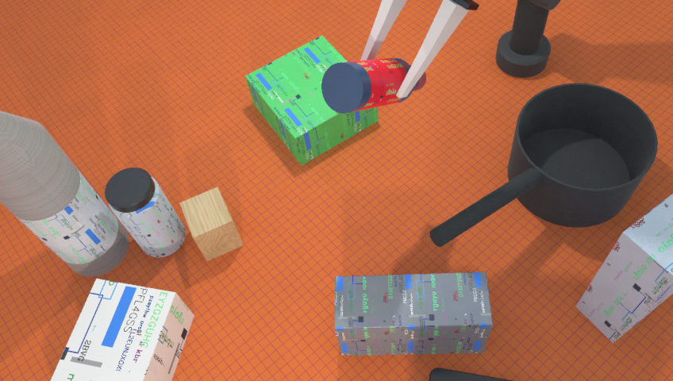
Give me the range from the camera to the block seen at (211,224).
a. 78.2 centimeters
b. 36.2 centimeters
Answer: a.
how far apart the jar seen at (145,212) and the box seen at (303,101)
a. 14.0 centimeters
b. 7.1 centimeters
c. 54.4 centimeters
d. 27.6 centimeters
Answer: d.
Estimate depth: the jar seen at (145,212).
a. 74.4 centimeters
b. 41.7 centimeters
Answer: a.
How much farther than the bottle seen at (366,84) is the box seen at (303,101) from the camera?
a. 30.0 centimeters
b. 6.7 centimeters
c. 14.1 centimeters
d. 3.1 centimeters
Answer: a.
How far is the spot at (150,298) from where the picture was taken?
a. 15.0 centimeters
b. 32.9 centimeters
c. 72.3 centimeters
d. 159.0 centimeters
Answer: c.
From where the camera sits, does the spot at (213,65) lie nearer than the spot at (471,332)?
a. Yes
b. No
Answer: b.
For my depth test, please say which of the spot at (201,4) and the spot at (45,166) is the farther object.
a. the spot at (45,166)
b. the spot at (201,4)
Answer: b.
